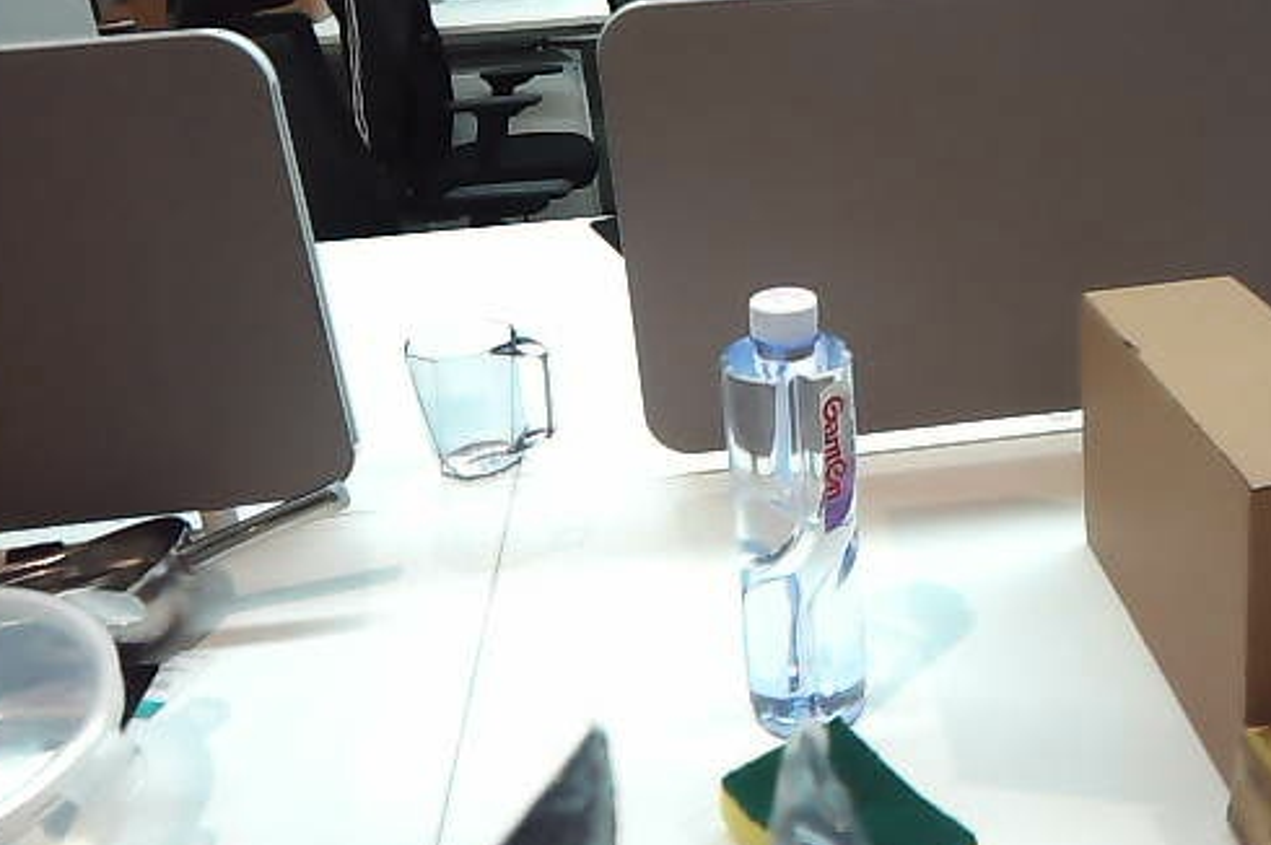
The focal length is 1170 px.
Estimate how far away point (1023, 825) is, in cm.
54.5
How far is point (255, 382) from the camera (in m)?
0.791
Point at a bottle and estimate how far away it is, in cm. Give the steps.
Location: (787, 374)
Edges: (734, 515), (853, 509)
Size in the image = sqrt((853 - 734)**2 + (515 - 509)**2) = 119 px
Real size ~ 5.8 cm
Depth = focal length * real size / size in the image = 1170 * 5.8 / 119 = 57.0 cm
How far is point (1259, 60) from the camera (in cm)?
80.0
